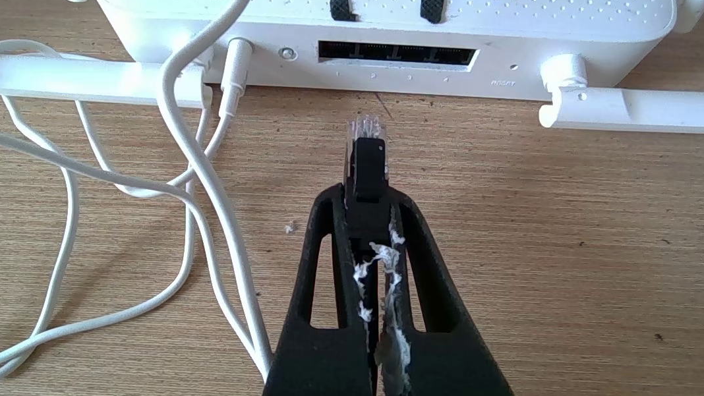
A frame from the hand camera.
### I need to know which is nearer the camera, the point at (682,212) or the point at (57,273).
The point at (57,273)

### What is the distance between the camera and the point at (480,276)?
About 145 millimetres

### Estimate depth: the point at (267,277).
About 141 millimetres

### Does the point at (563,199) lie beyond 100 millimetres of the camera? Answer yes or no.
Yes

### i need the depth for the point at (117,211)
About 147 millimetres

